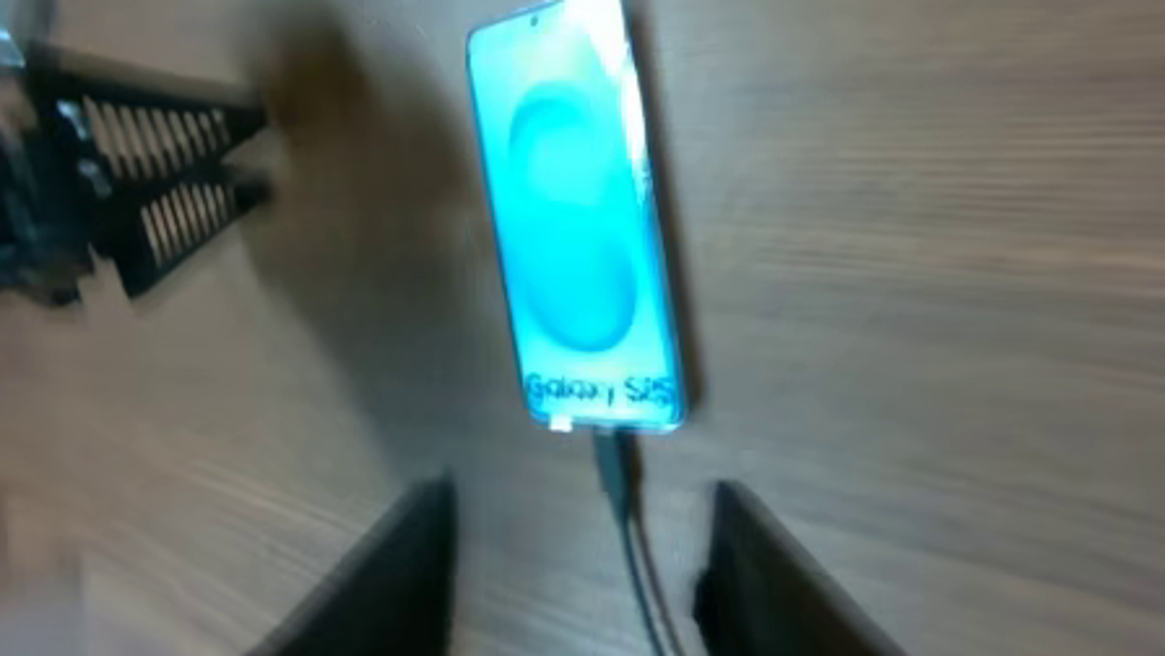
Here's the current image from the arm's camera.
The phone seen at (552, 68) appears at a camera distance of 29.2cm.
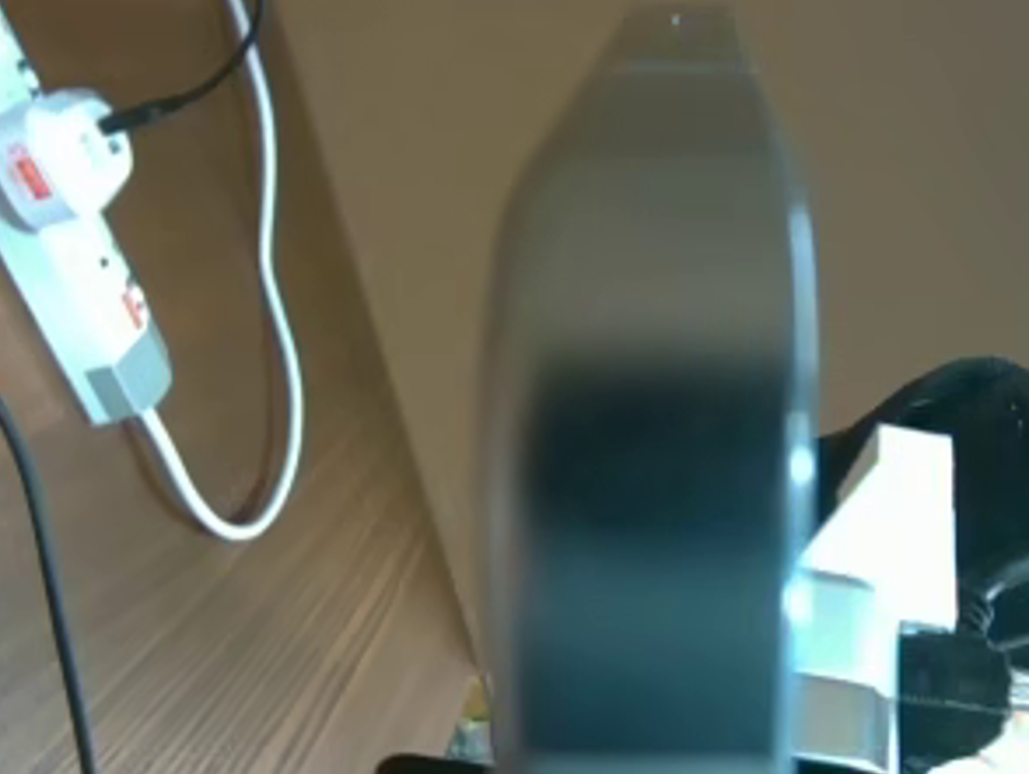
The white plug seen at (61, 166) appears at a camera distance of 47.2cm.
